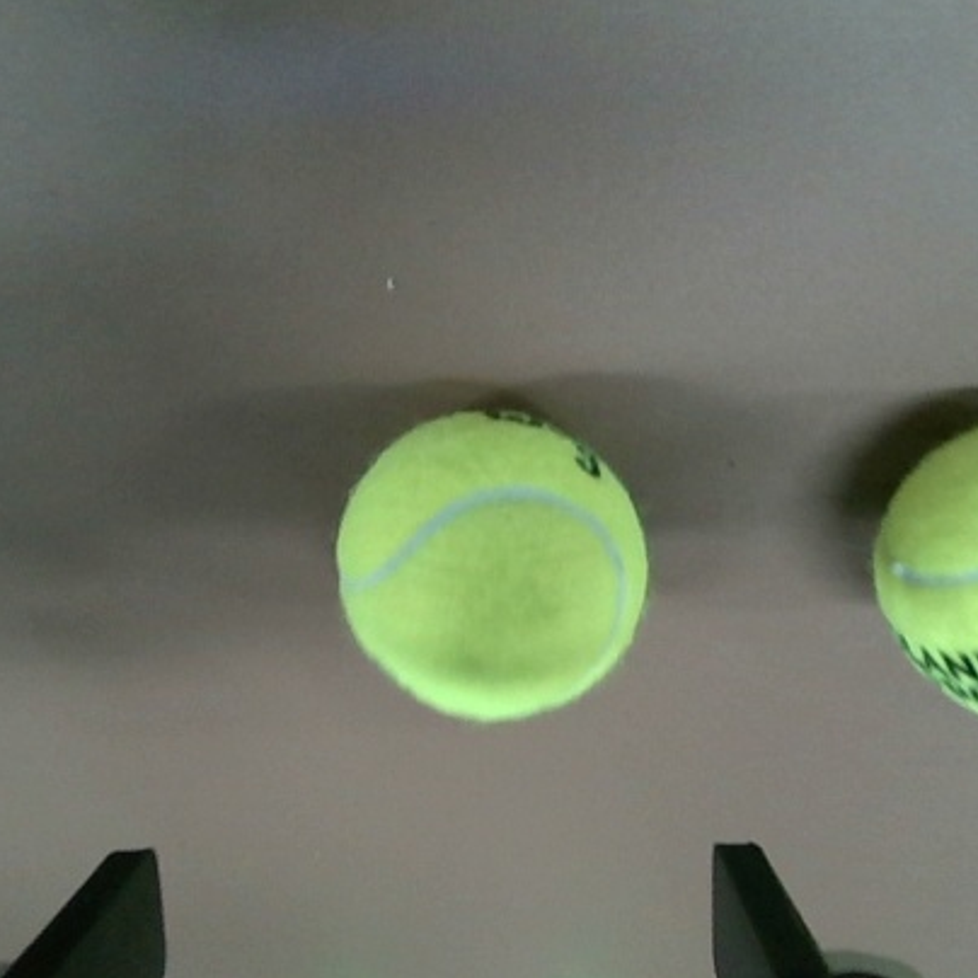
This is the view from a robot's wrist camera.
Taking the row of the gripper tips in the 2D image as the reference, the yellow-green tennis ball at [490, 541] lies above it.
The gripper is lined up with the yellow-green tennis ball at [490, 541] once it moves 0.9 centimeters to the right and 5.4 centimeters up.
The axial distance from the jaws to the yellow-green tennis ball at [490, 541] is 1.9 centimeters.
